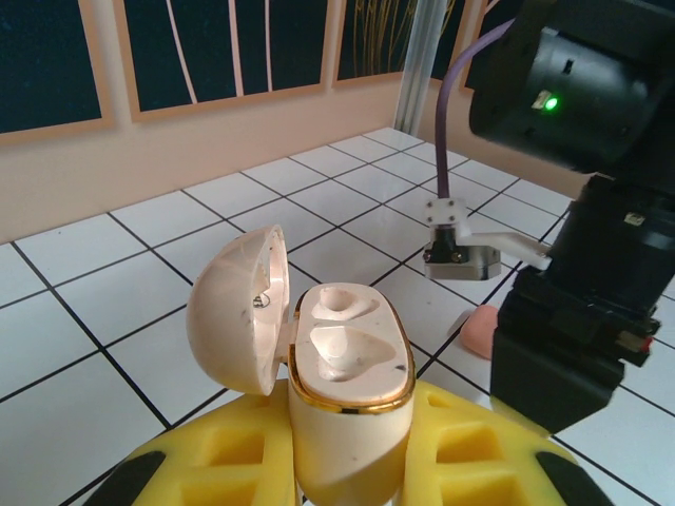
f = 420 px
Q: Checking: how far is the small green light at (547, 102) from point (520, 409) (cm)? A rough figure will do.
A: 16 cm
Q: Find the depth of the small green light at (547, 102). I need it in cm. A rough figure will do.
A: 17 cm
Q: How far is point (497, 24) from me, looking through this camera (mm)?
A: 743 mm
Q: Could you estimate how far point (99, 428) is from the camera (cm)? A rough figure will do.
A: 29 cm
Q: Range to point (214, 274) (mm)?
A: 77 mm
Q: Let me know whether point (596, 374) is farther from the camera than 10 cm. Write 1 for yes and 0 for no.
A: 1
